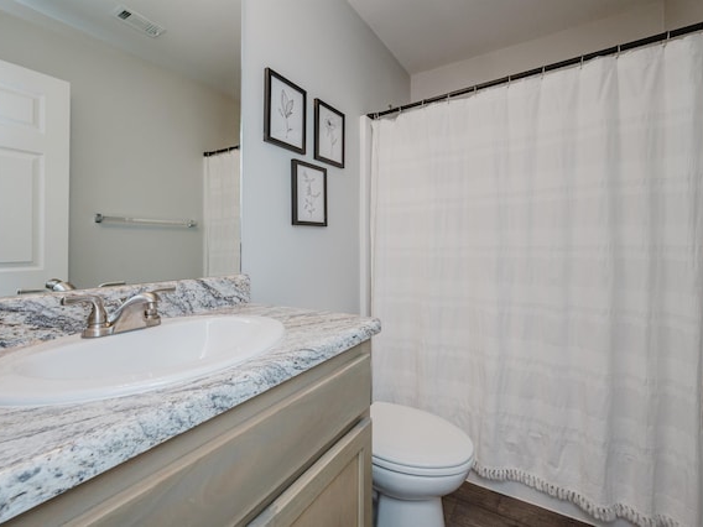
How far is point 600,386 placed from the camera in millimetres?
1277

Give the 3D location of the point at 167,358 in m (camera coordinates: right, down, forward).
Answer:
(-0.45, 0.23, 0.81)

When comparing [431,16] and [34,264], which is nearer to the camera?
[34,264]

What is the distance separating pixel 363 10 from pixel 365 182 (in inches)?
36.0

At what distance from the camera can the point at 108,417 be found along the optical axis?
1.28 ft

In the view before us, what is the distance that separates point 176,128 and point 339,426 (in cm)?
100

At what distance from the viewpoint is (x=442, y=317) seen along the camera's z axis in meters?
1.64

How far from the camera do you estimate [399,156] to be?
1777 mm

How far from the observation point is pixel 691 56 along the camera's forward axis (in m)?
1.13

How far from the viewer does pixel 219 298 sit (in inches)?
43.2

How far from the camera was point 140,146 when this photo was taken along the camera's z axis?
3.11 feet

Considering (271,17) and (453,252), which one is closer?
(271,17)

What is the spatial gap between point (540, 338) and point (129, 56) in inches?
69.3

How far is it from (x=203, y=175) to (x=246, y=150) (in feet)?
0.60

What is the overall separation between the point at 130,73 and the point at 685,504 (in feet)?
7.49

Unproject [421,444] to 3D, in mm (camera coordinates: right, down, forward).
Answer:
(244, 629, 1129)

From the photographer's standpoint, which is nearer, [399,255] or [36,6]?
[36,6]

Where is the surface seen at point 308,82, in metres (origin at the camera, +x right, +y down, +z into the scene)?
(-0.19, -0.81, 1.48)

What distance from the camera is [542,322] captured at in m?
1.40

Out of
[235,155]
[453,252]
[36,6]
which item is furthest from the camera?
[453,252]

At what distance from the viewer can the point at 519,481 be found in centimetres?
146

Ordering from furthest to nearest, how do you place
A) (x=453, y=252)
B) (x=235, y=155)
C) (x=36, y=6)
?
(x=453, y=252), (x=235, y=155), (x=36, y=6)

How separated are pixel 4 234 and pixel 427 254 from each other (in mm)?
1491
